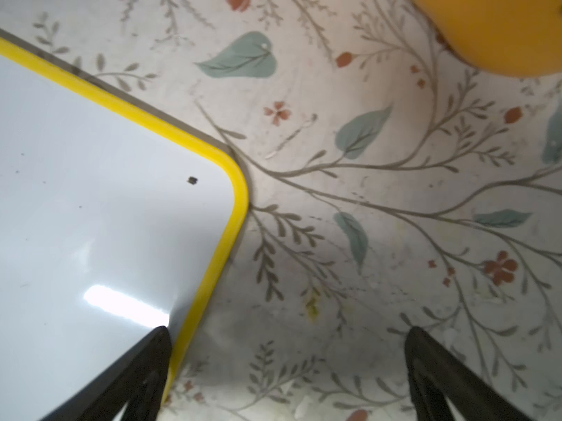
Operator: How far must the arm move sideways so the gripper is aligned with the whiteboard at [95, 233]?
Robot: left 8.3 cm
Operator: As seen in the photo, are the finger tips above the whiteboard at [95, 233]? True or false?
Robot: false
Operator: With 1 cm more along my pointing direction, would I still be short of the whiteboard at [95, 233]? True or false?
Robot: true
